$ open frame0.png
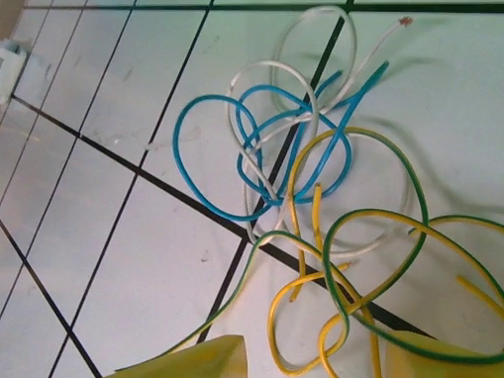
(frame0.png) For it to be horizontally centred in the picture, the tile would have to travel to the right.
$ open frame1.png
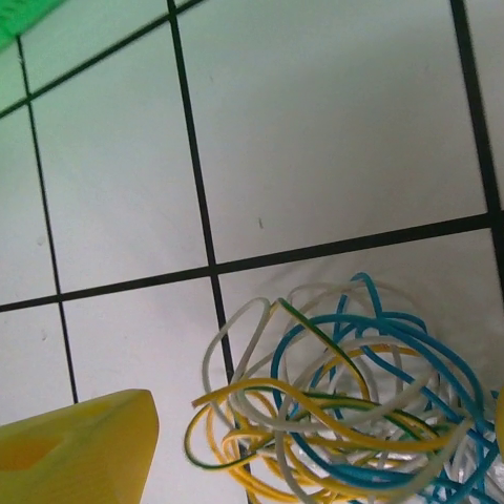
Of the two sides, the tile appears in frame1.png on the right.
